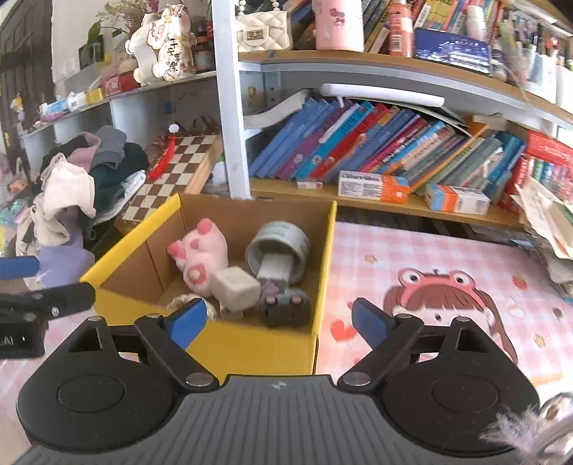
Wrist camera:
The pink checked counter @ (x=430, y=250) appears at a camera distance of 429 millimeters.
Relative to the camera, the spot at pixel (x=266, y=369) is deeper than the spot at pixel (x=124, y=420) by 169 millimeters.
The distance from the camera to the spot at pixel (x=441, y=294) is 339 millimeters.
